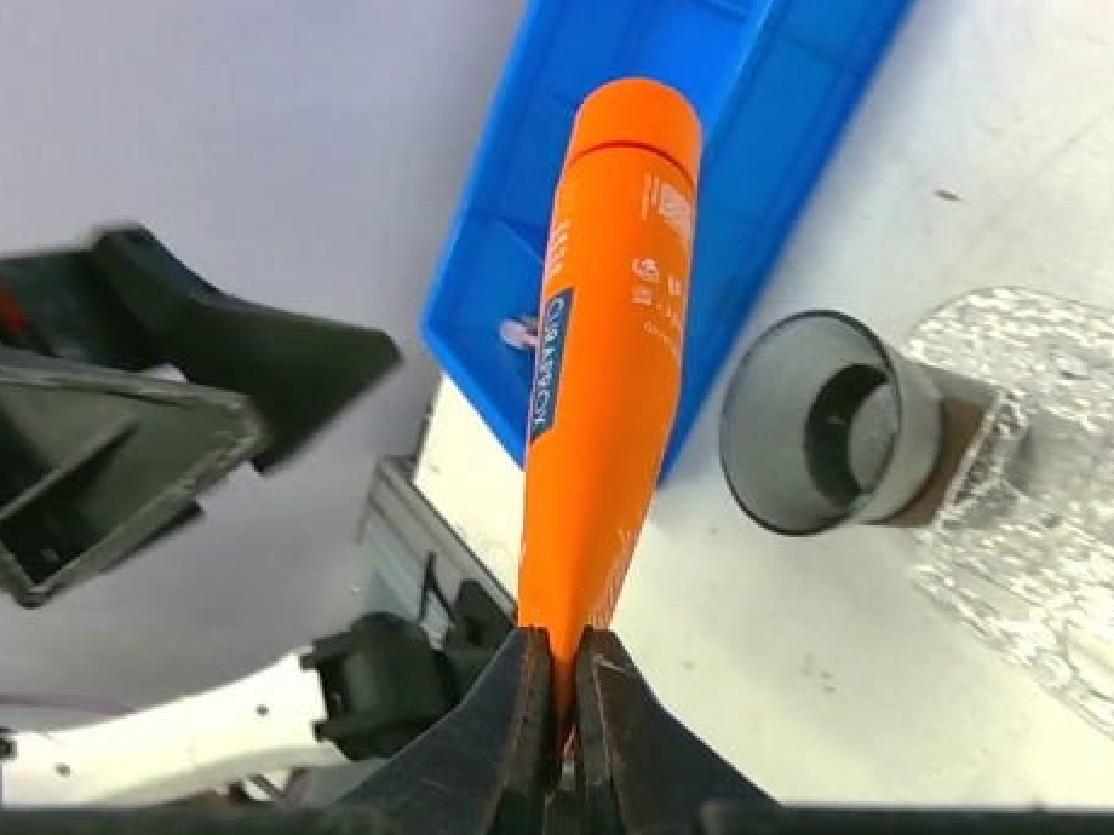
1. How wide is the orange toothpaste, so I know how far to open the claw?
Approximately 0.024 metres.
